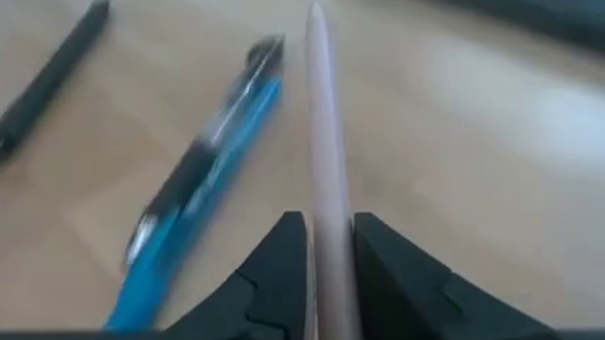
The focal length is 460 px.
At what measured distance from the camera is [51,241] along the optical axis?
0.15 metres

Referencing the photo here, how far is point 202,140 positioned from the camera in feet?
0.58

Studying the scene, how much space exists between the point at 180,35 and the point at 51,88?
0.08 m

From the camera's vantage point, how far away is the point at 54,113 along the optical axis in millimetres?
202

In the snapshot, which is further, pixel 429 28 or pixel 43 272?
pixel 429 28

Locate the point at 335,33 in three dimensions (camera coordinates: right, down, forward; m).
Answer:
(0.019, -0.079, 0.264)

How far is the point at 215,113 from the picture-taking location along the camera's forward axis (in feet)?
0.67

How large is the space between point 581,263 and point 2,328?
0.18m

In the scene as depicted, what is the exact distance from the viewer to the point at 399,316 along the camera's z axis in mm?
75

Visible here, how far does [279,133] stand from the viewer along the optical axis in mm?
194

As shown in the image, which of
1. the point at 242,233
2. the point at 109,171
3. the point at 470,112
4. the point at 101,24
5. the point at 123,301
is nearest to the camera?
the point at 123,301

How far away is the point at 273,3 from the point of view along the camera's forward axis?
293 millimetres

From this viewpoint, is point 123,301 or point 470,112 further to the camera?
point 470,112

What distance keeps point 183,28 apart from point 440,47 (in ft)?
0.48

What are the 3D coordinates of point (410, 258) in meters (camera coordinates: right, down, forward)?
(0.019, 0.016, 0.081)

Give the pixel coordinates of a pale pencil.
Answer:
[320,120]

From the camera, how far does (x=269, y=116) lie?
201mm

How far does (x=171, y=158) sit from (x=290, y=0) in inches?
6.38
